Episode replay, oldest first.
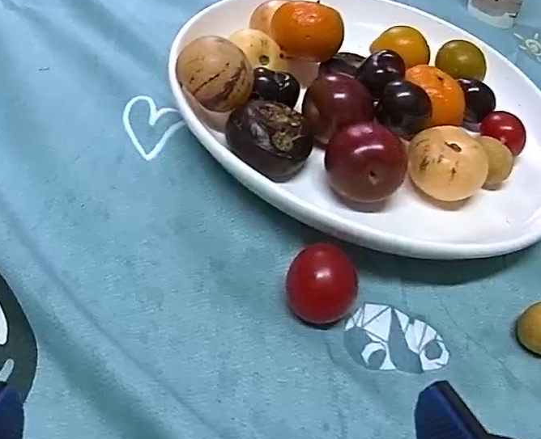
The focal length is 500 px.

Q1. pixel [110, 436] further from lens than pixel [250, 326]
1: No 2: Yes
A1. 1: No

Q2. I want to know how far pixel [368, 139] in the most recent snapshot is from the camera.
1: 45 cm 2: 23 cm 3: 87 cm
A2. 2: 23 cm

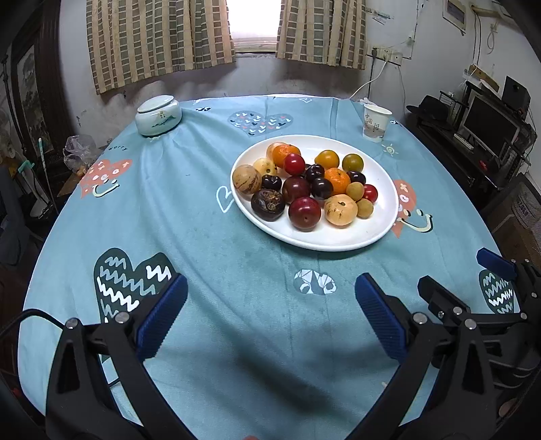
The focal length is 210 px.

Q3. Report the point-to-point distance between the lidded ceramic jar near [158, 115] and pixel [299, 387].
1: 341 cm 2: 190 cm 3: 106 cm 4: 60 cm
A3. 4: 60 cm

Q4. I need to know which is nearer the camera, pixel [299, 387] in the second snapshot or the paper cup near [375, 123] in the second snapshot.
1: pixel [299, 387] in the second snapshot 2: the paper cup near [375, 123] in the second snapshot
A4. 1: pixel [299, 387] in the second snapshot

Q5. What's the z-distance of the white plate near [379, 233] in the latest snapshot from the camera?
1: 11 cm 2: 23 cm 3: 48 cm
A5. 2: 23 cm

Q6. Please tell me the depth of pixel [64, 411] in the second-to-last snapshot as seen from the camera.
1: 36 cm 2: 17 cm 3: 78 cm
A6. 2: 17 cm

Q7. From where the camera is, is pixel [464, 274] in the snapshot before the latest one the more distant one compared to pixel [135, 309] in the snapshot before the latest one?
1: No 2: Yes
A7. 2: Yes

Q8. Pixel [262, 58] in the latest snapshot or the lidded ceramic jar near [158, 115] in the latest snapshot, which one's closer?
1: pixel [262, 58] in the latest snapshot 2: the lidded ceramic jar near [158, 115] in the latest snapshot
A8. 2: the lidded ceramic jar near [158, 115] in the latest snapshot

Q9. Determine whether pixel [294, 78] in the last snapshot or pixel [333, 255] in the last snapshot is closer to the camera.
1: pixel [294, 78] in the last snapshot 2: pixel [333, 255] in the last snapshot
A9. 2: pixel [333, 255] in the last snapshot

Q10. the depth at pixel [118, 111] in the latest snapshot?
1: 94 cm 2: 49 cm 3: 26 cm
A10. 1: 94 cm

